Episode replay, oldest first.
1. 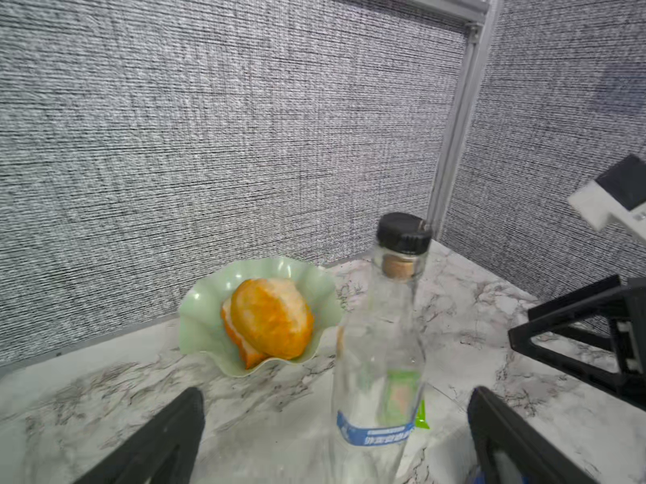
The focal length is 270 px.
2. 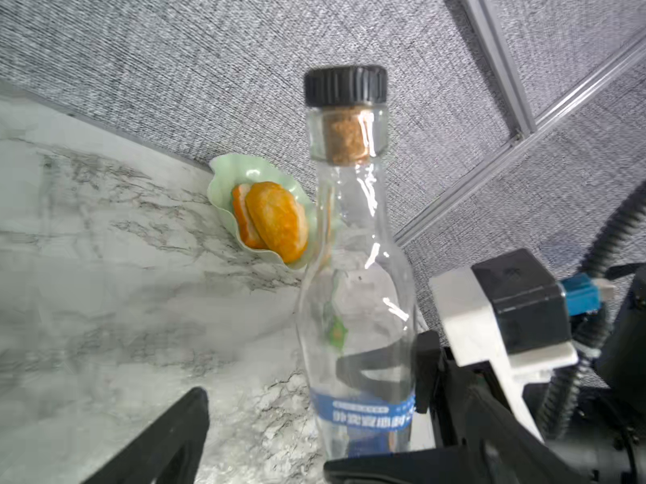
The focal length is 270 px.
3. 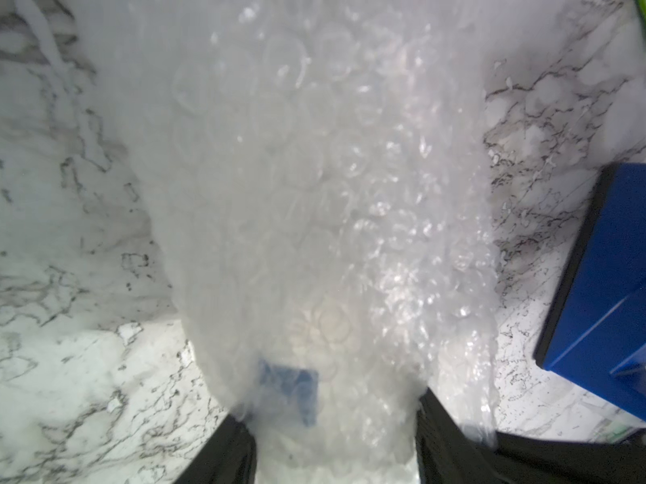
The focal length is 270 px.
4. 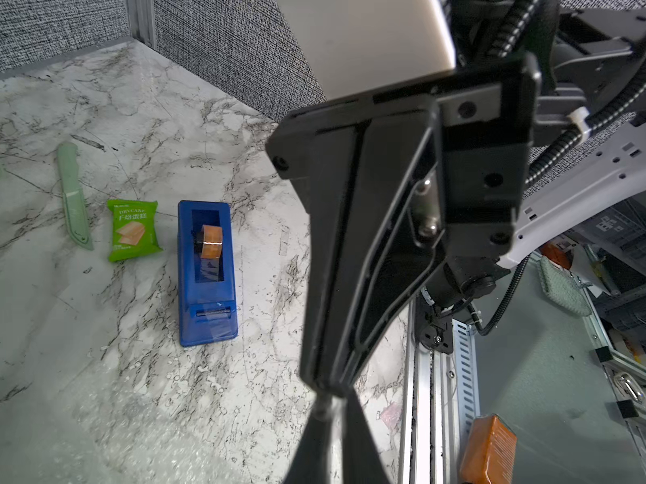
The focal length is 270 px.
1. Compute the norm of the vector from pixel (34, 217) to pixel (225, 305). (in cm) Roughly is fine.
About 24 cm.
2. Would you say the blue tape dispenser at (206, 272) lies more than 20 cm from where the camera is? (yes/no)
Yes.
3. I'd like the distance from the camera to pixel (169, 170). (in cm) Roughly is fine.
42 cm, roughly.
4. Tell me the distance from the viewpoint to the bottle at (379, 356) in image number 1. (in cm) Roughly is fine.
Estimated at 15 cm.
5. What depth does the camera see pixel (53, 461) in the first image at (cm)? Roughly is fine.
Pixel (53, 461) in the first image sits about 27 cm away.
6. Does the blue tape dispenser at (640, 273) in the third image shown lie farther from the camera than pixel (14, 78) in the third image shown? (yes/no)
Yes.
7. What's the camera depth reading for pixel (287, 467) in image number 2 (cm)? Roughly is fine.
About 30 cm.
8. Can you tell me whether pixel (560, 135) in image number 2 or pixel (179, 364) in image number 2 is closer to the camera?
Closer: pixel (179, 364) in image number 2
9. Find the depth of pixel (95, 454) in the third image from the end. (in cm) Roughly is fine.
Pixel (95, 454) in the third image from the end sits about 21 cm away.
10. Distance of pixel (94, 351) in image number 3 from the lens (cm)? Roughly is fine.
Its depth is about 11 cm.
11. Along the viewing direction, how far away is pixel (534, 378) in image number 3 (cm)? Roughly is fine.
The depth is 22 cm.
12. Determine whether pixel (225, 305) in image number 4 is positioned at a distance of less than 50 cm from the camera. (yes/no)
Yes.
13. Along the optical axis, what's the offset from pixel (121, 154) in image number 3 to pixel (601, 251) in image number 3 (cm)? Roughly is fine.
8 cm behind.
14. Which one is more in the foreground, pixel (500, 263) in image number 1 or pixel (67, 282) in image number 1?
Pixel (67, 282) in image number 1 is nearer.
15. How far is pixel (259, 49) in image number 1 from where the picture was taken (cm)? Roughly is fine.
It's roughly 39 cm from the lens.
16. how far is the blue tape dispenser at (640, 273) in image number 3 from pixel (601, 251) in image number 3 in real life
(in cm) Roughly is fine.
~2 cm
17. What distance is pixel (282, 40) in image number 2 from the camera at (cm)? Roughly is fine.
Depth: 41 cm.
